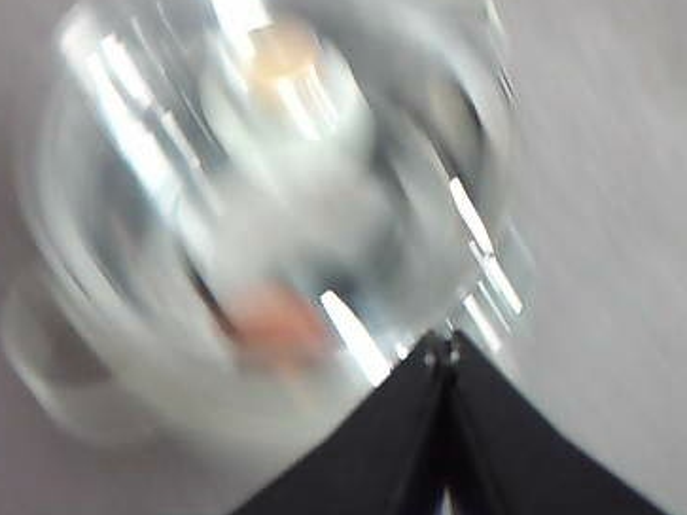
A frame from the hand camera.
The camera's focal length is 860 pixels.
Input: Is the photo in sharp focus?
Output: No, it is heavily blurred.
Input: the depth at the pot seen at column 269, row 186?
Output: Its depth is about 395 millimetres.
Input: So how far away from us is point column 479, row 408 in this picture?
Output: Roughly 103 millimetres from the viewpoint.
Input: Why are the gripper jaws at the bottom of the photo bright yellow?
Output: They are black, not yellow.
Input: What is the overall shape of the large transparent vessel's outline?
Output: Roughly round.
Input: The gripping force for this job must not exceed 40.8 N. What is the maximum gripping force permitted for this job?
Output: 40.8 N
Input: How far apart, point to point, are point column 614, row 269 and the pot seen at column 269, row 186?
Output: Looks like 264 millimetres.
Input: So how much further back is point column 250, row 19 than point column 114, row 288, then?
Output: 67 millimetres more distance.
